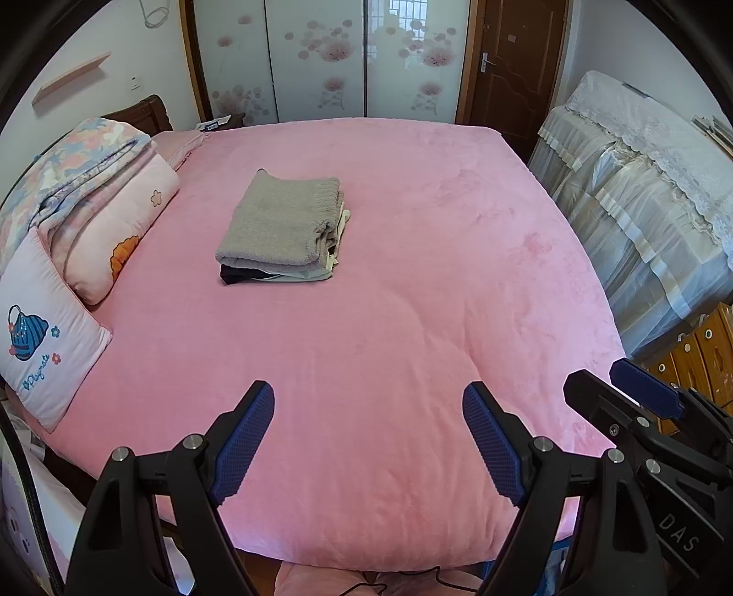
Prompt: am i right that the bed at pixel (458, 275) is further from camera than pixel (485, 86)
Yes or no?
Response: No.

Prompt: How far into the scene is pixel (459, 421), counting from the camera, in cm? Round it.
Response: 42 centimeters.

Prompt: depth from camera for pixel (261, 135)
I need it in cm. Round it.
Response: 118 centimeters.

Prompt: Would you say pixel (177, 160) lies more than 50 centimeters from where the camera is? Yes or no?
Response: Yes.

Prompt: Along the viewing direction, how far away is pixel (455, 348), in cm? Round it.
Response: 50 centimeters.

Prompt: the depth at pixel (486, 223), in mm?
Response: 724 millimeters.

